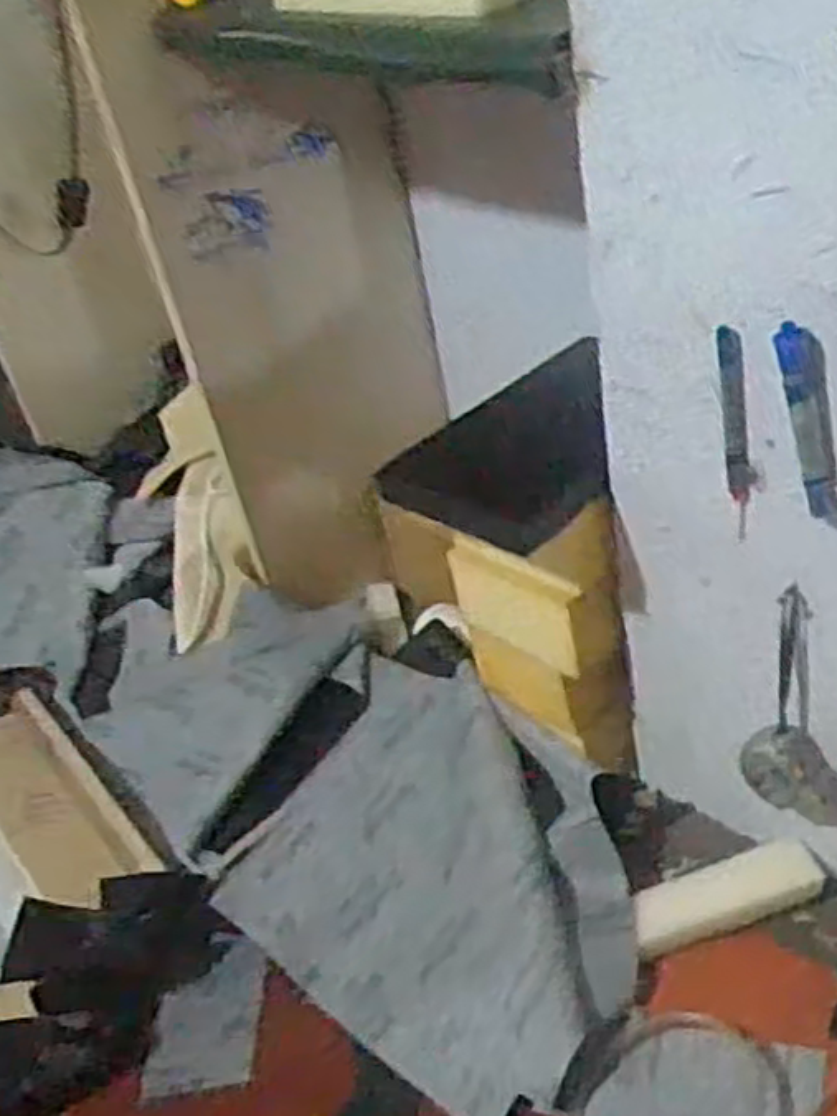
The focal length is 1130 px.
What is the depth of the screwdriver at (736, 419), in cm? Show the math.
Opposite edges: (723, 324), (743, 537)
Real span across the view ≈ 14.8 cm
Span in the image = √((743 - 723)² + (537 - 324)²) = 214 px
Depth = focal length · real span / span in the image = 1130 · 14.8 / 214 = 78.1 cm
